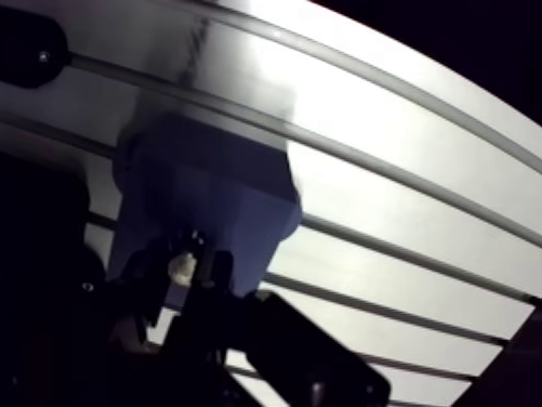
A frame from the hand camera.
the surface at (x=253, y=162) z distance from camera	207 mm
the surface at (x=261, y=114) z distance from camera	237 mm
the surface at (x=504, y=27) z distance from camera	215 mm
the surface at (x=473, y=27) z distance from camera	213 mm
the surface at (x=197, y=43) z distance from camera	215 mm
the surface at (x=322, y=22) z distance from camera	211 mm
